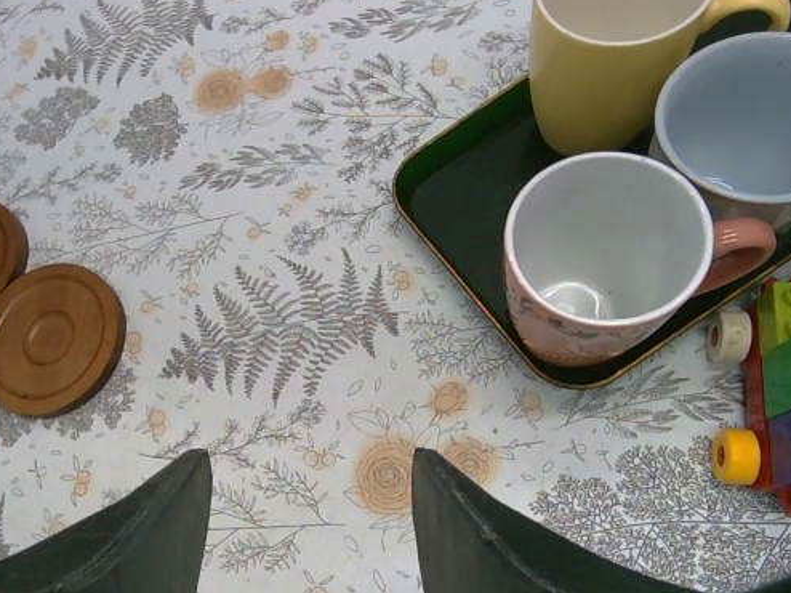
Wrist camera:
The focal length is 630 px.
Operator: Scanning the gripper right-to-left across the camera view, does it line up with the cup before or after crossing where it is now?
a. after
b. before
Robot: b
Operator: To bring the cup and the gripper together by moving only the cup, which way should it go in the camera view: left or right?
a. right
b. left
Robot: b
